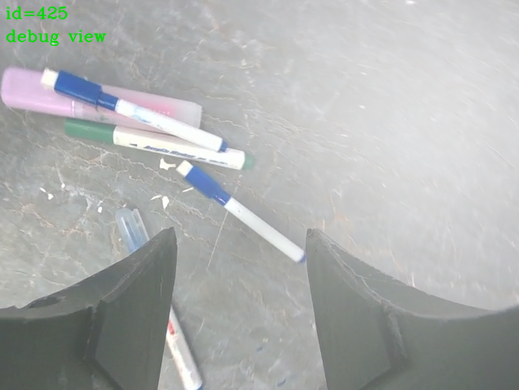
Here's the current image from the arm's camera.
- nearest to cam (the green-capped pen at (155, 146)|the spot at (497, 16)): the green-capped pen at (155, 146)
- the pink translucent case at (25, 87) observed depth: 198 millimeters
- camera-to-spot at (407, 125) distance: 283 millimeters
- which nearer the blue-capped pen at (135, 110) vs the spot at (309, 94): the blue-capped pen at (135, 110)
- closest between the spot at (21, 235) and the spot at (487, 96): the spot at (21, 235)
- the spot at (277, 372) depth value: 255 millimeters
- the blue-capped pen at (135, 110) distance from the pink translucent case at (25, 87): 64 millimeters
